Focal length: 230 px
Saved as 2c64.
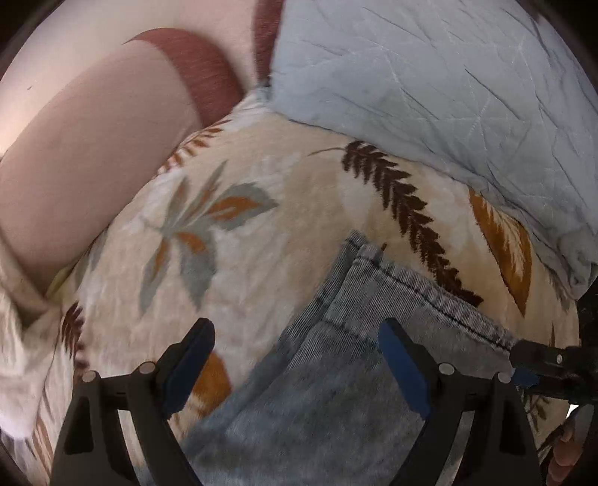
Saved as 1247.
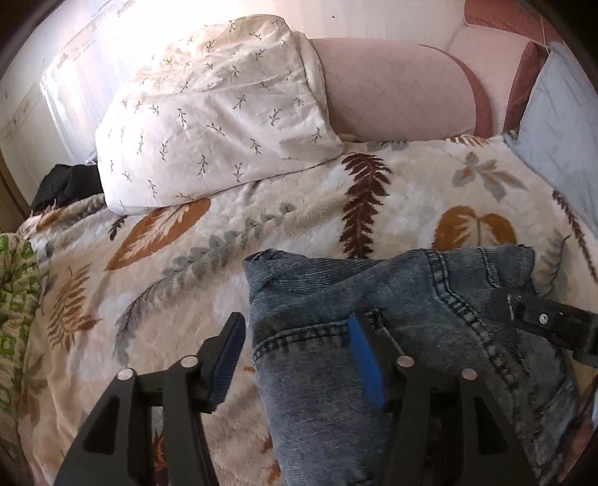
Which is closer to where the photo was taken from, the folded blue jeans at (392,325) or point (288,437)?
point (288,437)
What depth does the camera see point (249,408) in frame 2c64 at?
around 134 millimetres
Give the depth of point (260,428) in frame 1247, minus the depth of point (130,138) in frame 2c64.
-103 millimetres
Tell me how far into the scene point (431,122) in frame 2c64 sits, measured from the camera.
around 190 millimetres
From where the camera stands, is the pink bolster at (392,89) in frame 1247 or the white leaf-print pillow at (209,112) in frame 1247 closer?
the white leaf-print pillow
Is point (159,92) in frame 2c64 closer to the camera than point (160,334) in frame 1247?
no
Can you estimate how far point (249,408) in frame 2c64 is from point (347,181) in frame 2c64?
around 219 millimetres
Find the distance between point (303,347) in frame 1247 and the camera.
around 105 millimetres
